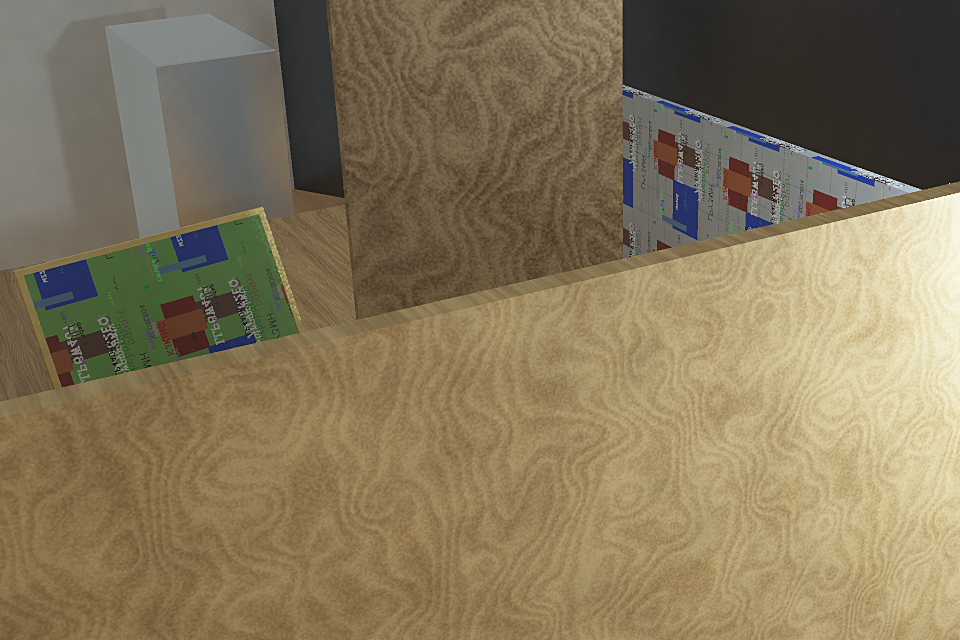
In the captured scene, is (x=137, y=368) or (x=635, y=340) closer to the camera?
(x=635, y=340)

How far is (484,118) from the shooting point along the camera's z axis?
1.104 meters

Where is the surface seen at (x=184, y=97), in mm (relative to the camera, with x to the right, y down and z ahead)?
(-729, -549, 3096)

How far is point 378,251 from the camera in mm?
1161

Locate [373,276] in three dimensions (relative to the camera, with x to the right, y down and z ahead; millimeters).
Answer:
(-99, -41, 1172)

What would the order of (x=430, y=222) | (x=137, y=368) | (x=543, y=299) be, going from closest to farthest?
1. (x=543, y=299)
2. (x=430, y=222)
3. (x=137, y=368)

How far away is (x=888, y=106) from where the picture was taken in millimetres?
3451

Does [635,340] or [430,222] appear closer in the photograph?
[635,340]

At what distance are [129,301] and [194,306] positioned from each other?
0.283ft

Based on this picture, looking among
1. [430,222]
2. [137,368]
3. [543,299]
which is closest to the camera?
[543,299]

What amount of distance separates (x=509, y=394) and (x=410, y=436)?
72 millimetres

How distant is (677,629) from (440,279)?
389mm

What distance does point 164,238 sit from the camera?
1.660m

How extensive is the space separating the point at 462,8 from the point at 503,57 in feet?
0.178

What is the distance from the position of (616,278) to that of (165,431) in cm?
30.5

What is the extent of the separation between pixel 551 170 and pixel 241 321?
70.9cm

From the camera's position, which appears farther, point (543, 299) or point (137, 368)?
point (137, 368)

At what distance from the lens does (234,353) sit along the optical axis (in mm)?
740

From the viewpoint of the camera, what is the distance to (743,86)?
3.672 meters

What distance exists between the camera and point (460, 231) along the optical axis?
1148mm

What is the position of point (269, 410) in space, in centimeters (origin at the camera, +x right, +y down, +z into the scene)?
(-12.6, 5.4, 75.0)

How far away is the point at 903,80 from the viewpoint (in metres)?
3.403

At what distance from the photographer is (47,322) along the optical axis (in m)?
1.564
